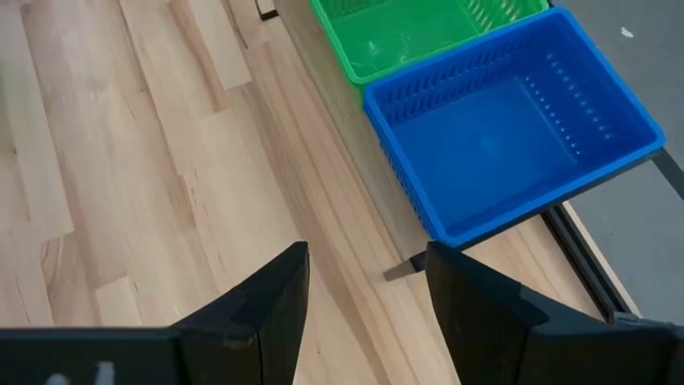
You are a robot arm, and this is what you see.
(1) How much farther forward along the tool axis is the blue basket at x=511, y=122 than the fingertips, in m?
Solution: 0.18 m
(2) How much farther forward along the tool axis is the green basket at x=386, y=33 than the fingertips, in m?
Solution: 0.25 m
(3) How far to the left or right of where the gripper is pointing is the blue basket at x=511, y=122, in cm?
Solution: Right 13 cm
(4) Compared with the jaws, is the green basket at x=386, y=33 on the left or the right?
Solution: Right
